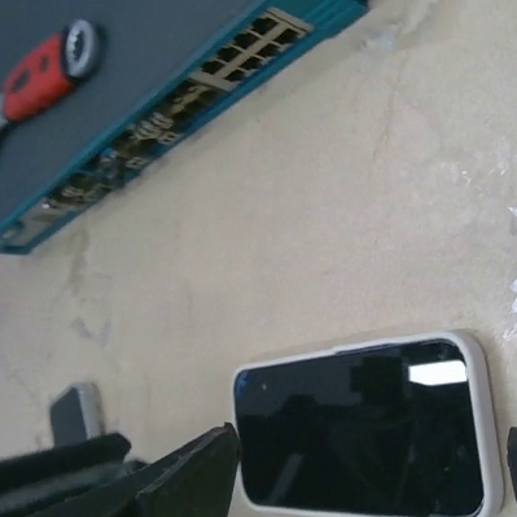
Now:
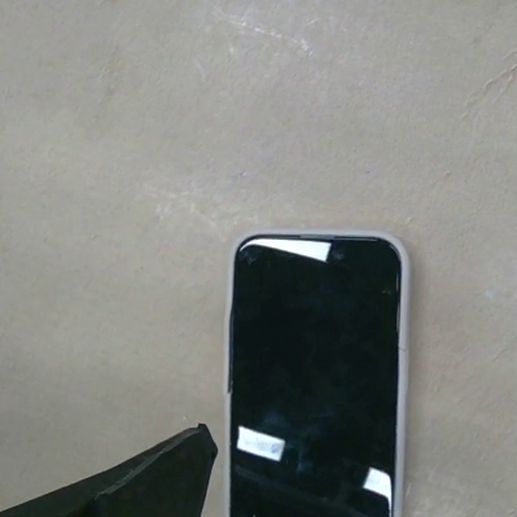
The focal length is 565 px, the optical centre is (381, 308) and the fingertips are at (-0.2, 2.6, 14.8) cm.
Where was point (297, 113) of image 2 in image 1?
[276, 258]
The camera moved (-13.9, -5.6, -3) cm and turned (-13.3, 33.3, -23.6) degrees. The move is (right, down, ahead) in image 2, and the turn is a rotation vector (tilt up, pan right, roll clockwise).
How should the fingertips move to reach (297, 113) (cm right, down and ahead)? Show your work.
Same point in image 1: (276, 258)
Lens distortion: small
Corrected for the turn = (276, 258) rotated by (13.3, -33.3, 23.6) degrees = (-92, -66)
Parallax in x = -92 - 297 = -389 px
Pixels from centre = -92 - 381 = -473 px
Depth = (focal length * move right - pixels from centre * move ahead) / parallax = (565 * (-13.9) - (-473) * (-3)) / (-389) = (-7853.5 - 1419) / (-389) = -9272.5 / (-389) = 23.8 cm
Right of the camera = (x - centre x) * depth / focal length = (297 - 381) * 23.8 / 565 = -3.5 cm
Down from the camera = (y - centre y) * depth / focal length = (113 - 308) * 23.8 / 565 = -8.2 cm
From the fingertips = (right, down, depth) - fingertips = (-3.5, -8.2, 23.8) - (-0.2, 2.6, 14.8) = (-3.3, -10.8, 9.0) cm
Would the fingertips close on that exact spot? no
